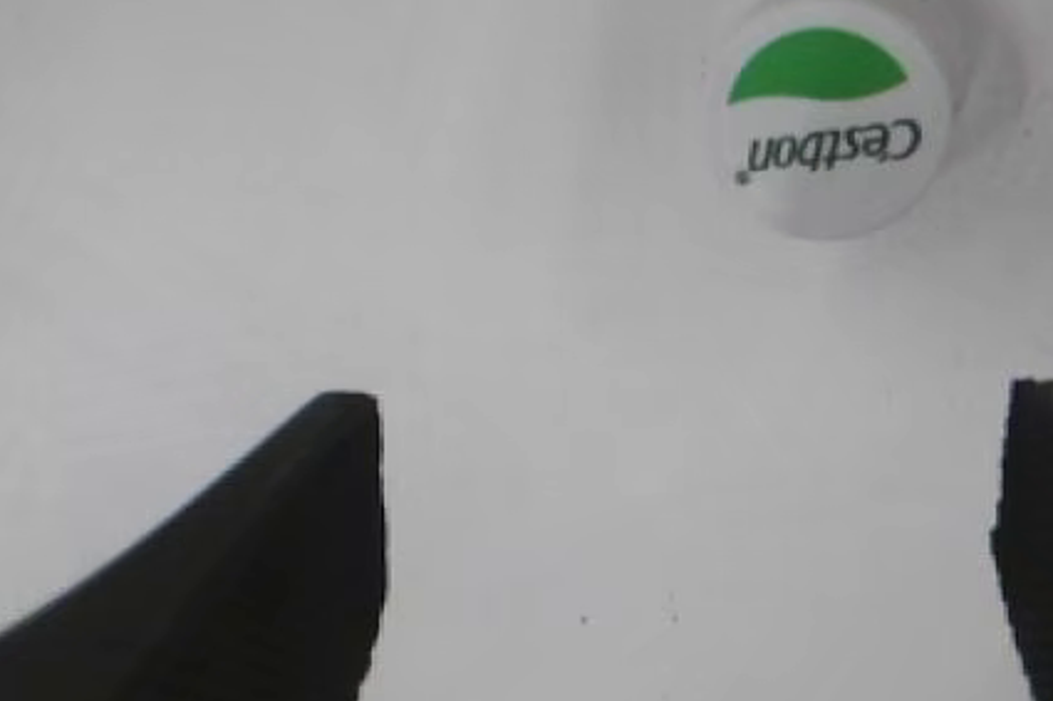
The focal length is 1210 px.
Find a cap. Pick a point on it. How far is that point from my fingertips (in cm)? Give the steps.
Where the fingertips would meet: at (695, 479), depth ≈ 12.1 cm
Cap: at (831, 110), depth ≈ 14.7 cm
Ahead = object depth - fingertip depth = 14.7 - 12.1 = 2.6 cm
Right of the fingertips ≈ 1.6 cm
Down from the fingertips ≈ -3.9 cm
Distance = √(ahead² + right² + down²) = √(2.6² + 1.6² + (-3.9)²) = 5.0 cm
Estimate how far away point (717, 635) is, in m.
0.182
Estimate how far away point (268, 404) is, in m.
0.185
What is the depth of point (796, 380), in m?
0.168
